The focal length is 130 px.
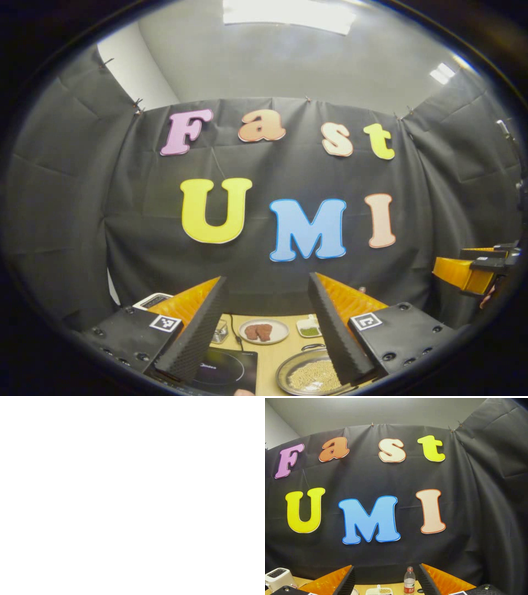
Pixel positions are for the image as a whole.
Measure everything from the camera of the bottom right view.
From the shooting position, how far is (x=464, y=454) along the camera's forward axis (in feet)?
3.180

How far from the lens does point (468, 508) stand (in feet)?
2.654

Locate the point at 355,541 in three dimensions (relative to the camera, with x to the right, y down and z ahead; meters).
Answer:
(-0.241, 0.305, 0.690)

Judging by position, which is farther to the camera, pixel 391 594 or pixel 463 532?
pixel 463 532

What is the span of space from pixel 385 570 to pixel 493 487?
0.973 m

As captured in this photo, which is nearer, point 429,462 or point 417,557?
point 417,557

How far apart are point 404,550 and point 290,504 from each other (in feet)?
2.757

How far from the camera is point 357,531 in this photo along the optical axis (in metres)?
0.715

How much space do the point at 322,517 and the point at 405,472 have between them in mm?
632

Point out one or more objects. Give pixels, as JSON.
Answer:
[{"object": "toaster", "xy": [278, 577]}]

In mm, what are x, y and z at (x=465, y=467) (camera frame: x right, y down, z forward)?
(559, -287, 915)

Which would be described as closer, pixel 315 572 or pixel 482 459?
pixel 315 572

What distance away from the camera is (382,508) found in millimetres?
763

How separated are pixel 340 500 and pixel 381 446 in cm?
54.2

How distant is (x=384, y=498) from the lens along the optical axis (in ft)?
2.563

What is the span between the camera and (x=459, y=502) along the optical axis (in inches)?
32.94

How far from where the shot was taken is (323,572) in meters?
0.597

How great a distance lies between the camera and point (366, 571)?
2.130ft
